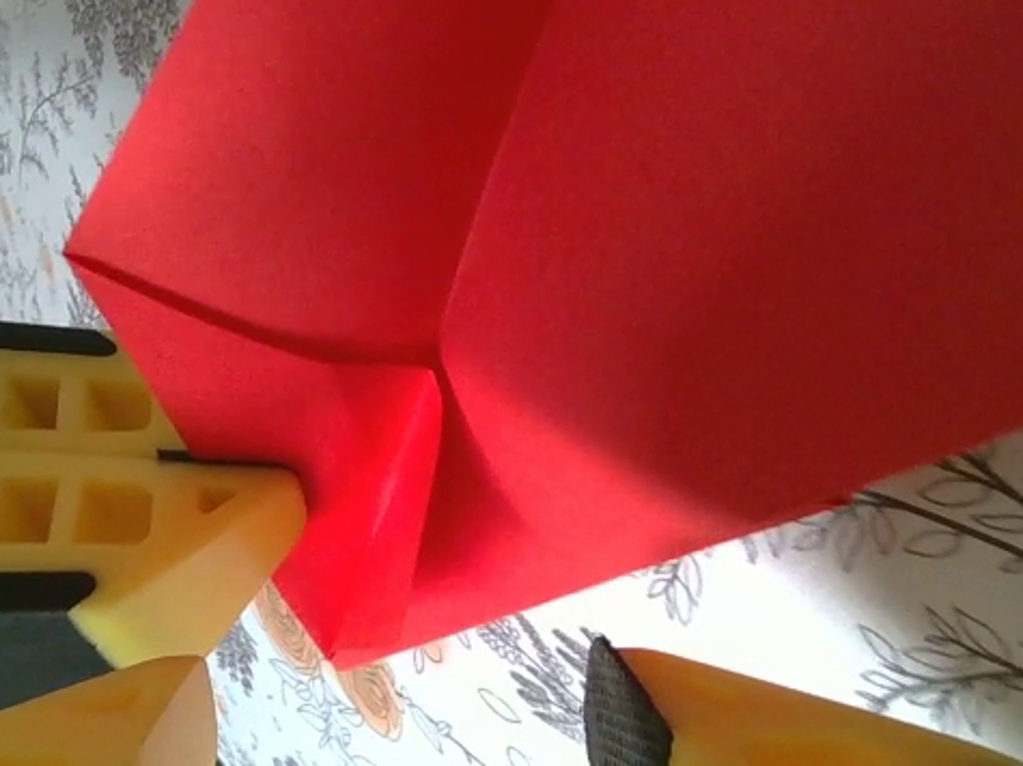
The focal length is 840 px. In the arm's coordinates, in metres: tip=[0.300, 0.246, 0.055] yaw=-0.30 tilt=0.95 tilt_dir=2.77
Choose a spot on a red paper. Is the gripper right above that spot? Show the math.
Red paper: at (597, 209)
Where the gripper would land: (610, 579)
Gap right in the picture ≈ -0.005 m
Gap up in the picture ≈ 0.049 m
Picture right, in the arm's axes = (cos(yaw), sin(yaw)) = (cos(-0.30), sin(-0.30)) = (0.955, -0.296)
Picture up, in the arm's axes = (-sin(yaw), cos(yaw)) = (0.296, 0.955)
Move = gap right × picture right + gap up × picture up = -0.005 × (0.955, -0.296) + 0.049 × (0.296, 0.955) = (0.010, 0.048) m
Goal = tip + move = (0.300, 0.246) + (0.010, 0.048) = (0.310, 0.294) m
Length of the move = √(0.010² + 0.048²) = 0.049 m
Lined up (within 0.02 m)? 0.049 ≥ 0.02, so no
